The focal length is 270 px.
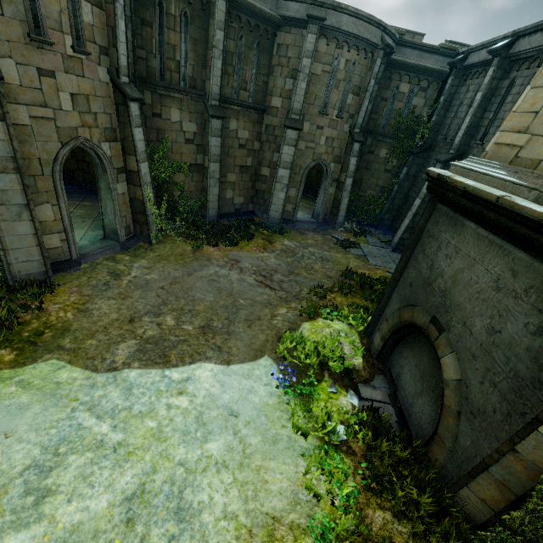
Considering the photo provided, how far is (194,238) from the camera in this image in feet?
39.3

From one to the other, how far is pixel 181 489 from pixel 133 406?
1.83m

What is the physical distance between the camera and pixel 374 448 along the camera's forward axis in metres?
5.14

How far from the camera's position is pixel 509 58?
11.5m

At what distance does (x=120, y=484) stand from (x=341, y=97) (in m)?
17.2

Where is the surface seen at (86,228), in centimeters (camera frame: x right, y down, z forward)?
(-803, -186, 1176)

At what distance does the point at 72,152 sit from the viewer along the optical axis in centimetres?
1441

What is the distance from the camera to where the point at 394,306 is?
729 cm

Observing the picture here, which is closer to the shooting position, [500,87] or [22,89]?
[22,89]

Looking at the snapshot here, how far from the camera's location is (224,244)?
1257 cm

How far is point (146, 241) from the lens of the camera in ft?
38.1

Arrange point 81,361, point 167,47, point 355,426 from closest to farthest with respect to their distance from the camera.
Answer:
point 355,426 < point 81,361 < point 167,47

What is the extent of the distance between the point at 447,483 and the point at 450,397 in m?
1.36

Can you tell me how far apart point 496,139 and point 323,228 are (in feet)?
40.9

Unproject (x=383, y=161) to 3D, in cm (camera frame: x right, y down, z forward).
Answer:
(725, -714, 1764)

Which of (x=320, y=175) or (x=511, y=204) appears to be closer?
(x=511, y=204)

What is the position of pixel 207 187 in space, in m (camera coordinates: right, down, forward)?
(-3.23, -4.25, 13.68)

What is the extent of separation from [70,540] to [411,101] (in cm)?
2147

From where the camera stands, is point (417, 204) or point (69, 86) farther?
point (417, 204)

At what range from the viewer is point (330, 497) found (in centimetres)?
456

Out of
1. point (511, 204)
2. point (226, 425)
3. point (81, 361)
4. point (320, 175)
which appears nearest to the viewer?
point (511, 204)

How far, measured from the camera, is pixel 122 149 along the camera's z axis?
9883 millimetres

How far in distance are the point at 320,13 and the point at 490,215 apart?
12.9 metres
